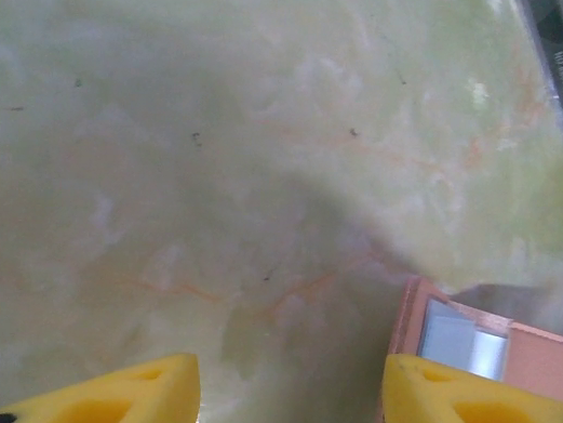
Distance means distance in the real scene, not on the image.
how far is it pixel [121, 119] to pixel [399, 58] 97 millimeters
Tell me if pixel [64, 245] is beyond 46 millimeters from the camera. Reply YES or NO. YES
depth of pixel [236, 373] 116 millimeters
